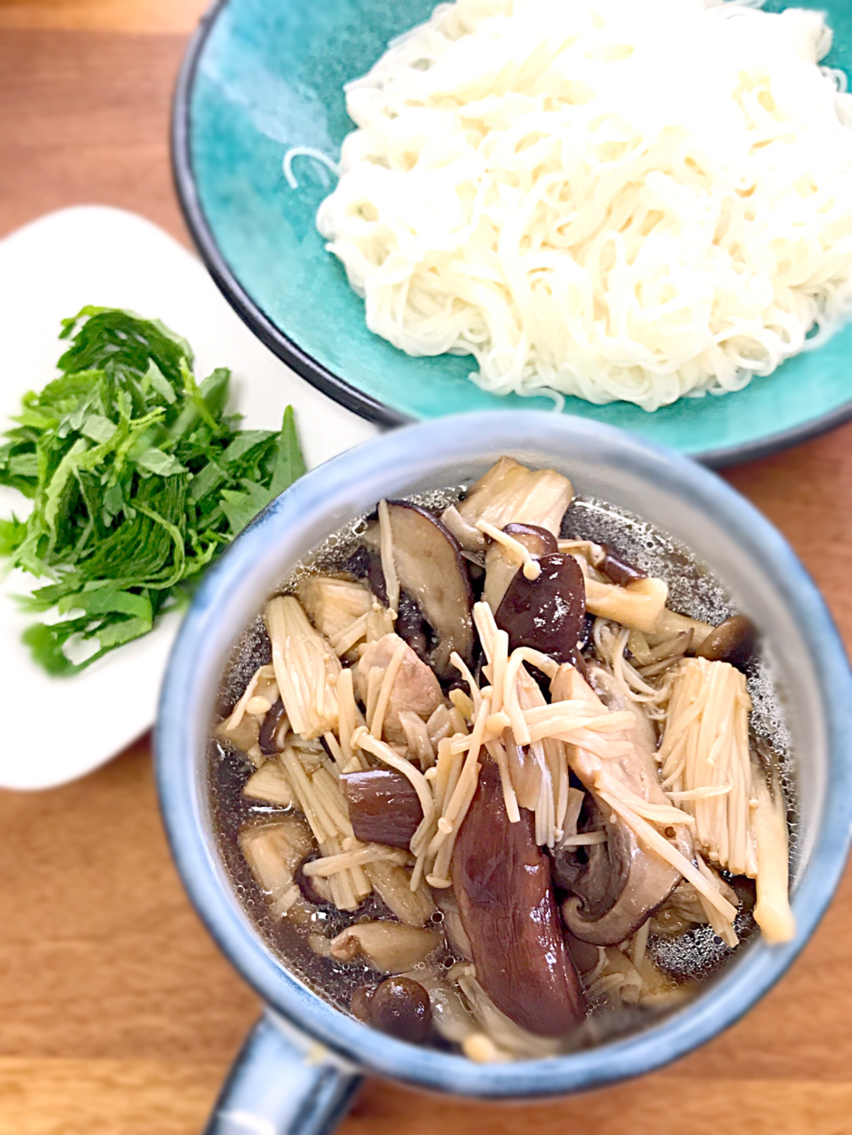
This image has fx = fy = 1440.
### What does the eggplant piece @ (514,915) measure across in mm?
17 mm

### Give an estimate of the overall length of the eggplant piece @ (514,915).
A: 185 mm
B: 97 mm
C: 51 mm
D: 27 mm
C

### Distance of the eggplant piece @ (514,915) from the lens?
A: 177 mm
B: 552 mm
C: 258 mm
D: 378 mm
C

